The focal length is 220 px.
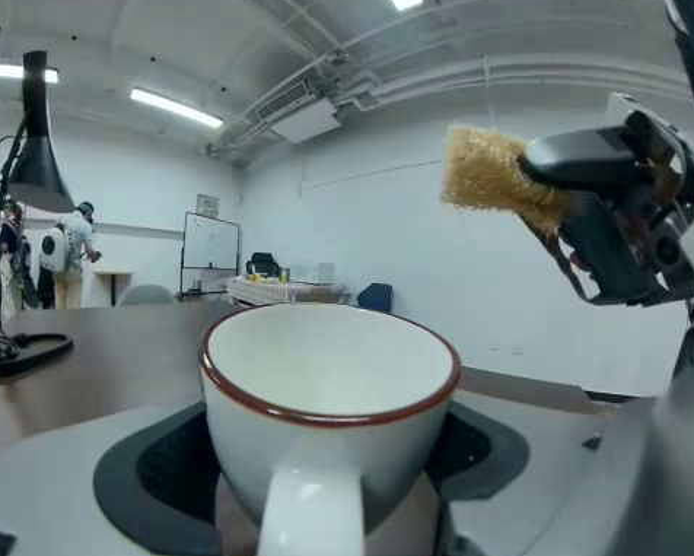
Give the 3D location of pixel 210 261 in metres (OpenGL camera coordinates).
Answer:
(-2.294, 0.284, -3.294)

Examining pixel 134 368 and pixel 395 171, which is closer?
pixel 134 368

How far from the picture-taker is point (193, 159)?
3.161 metres

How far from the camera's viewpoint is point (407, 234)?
233.2cm

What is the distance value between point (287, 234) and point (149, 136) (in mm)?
2991

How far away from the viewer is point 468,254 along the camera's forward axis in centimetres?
202.0

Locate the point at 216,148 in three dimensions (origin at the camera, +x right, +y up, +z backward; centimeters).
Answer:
(-229.3, 239.4, -323.5)

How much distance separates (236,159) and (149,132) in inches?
68.59

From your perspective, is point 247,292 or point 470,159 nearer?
point 470,159

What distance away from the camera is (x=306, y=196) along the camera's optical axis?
3.085m

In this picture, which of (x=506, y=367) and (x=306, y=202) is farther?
(x=306, y=202)

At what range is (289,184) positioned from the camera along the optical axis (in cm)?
328.8

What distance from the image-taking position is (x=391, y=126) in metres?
2.418

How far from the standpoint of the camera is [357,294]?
2631 mm

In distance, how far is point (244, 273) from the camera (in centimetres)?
390.7

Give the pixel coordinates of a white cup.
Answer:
[327, 409]

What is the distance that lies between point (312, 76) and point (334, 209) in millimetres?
1743

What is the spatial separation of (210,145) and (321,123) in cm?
193.9
